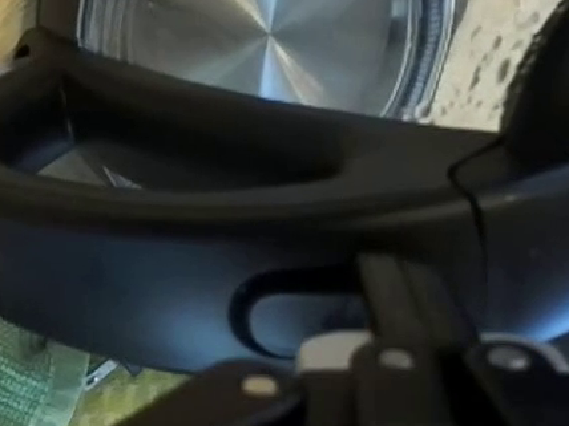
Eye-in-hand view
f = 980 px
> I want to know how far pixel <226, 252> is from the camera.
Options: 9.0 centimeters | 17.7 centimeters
17.7 centimeters
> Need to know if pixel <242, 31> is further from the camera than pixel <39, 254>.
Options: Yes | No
Yes
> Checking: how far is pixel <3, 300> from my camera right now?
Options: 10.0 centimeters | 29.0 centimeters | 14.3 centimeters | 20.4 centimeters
20.4 centimeters
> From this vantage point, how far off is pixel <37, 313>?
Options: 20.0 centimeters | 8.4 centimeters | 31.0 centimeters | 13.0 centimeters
20.0 centimeters
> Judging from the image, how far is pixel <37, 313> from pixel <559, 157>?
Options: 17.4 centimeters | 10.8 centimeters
10.8 centimeters
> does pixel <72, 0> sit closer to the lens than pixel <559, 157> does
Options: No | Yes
No
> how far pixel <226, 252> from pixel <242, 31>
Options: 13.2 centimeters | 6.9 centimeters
13.2 centimeters
